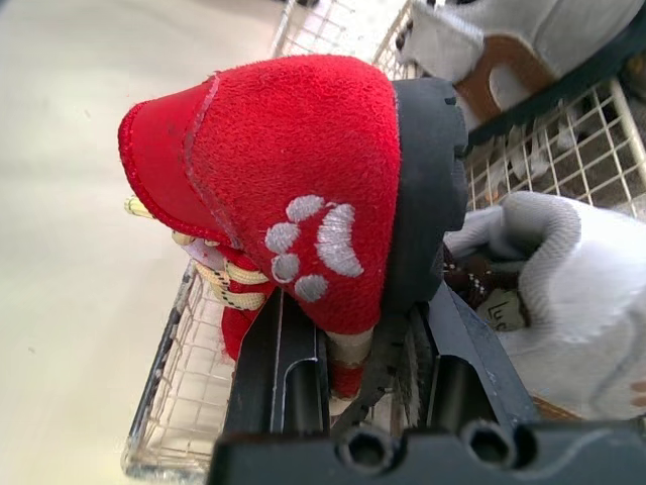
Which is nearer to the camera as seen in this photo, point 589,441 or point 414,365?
point 589,441

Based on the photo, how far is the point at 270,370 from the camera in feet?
0.198

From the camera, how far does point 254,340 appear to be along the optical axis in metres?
0.067

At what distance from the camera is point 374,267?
61 millimetres

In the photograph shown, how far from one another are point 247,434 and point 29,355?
0.211 m

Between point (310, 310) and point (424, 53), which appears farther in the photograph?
point (424, 53)

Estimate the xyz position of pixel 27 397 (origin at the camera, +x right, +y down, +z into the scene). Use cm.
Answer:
(-14.7, 7.7, 19.5)

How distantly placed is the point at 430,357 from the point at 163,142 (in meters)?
0.056

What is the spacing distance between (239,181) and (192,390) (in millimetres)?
198

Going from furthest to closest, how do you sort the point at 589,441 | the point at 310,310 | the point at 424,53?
the point at 424,53, the point at 310,310, the point at 589,441

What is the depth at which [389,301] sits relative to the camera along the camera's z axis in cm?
6.8

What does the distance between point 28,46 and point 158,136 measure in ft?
0.970

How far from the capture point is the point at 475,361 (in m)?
0.062

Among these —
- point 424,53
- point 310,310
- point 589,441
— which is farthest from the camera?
point 424,53

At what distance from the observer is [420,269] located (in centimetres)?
6.4

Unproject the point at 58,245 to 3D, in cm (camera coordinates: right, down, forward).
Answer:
(-15.4, 0.1, 22.8)

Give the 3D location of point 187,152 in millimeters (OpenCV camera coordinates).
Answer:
(-21, -14, 61)

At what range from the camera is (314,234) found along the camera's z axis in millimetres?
59

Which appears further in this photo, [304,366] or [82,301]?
[82,301]

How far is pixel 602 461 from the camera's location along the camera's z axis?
0.043 m

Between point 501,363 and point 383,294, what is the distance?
0.073 feet

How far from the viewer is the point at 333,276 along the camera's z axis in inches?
2.40

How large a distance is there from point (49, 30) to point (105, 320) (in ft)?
0.720
